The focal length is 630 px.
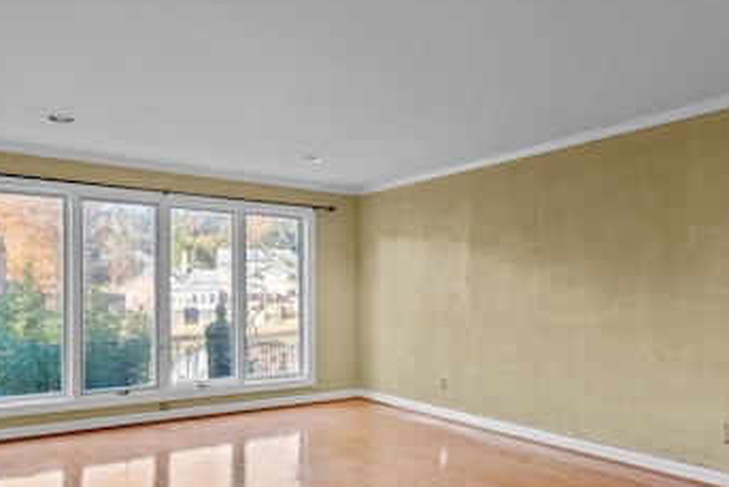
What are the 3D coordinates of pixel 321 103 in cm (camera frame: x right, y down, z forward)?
(-25, -93, 446)

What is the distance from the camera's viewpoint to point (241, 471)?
4.57 metres

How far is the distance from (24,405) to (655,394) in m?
5.39

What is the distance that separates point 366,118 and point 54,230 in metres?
3.29

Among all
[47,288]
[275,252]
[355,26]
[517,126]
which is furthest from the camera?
[275,252]

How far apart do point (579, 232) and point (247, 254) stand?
12.4 ft

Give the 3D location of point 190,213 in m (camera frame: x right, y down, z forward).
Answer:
(-1.77, -0.28, 6.94)

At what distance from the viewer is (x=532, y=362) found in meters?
5.30

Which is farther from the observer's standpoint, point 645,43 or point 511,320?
point 511,320

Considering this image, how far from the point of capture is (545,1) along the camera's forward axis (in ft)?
9.21

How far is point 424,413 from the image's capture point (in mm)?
6518

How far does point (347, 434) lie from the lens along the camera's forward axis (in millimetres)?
5636

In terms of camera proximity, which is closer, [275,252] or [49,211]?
[49,211]

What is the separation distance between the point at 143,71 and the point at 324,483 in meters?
2.80

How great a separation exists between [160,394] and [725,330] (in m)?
5.25

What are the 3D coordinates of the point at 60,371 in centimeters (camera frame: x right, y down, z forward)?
(-276, 121, 616)

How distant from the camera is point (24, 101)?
4.69 meters

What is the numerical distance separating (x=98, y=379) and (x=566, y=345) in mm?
4415

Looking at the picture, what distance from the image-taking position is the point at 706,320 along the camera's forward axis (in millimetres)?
3937

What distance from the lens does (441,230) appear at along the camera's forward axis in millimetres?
6497

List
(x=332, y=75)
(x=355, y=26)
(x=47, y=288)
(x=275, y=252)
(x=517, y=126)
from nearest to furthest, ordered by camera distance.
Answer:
(x=355, y=26)
(x=332, y=75)
(x=517, y=126)
(x=47, y=288)
(x=275, y=252)

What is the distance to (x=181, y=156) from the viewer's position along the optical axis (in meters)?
6.29

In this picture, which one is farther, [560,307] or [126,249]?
[126,249]
